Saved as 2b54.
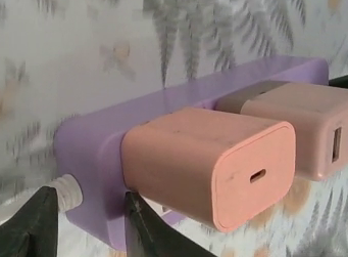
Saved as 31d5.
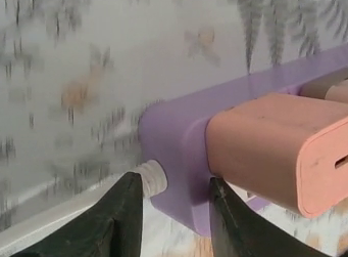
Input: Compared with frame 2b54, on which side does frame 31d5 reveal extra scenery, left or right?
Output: left
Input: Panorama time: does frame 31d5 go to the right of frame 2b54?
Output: no
